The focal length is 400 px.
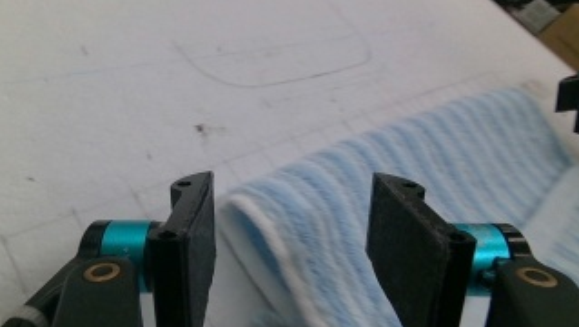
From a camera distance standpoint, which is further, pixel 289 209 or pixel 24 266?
pixel 289 209

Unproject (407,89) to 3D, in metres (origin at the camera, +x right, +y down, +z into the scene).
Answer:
(0.076, -0.048, 0.268)

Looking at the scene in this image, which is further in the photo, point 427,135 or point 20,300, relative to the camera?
point 427,135

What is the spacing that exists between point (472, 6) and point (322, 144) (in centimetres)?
37.6

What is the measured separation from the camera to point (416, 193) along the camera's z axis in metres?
0.095

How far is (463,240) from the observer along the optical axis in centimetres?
7.3

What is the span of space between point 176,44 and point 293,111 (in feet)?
0.211

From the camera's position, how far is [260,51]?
216 millimetres

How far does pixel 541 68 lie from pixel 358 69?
0.956ft

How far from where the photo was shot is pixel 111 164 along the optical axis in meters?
0.131

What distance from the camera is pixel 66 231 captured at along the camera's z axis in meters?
0.110

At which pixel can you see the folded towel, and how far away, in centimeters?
(340, 220), 15.2 centimeters

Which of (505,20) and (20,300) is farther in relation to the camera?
(505,20)

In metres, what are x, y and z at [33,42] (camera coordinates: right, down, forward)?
(-0.100, -0.047, 0.147)

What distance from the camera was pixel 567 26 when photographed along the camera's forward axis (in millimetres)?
2742

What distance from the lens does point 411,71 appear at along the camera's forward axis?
287 millimetres

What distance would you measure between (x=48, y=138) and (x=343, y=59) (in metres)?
0.180

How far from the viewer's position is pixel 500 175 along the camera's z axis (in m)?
0.247
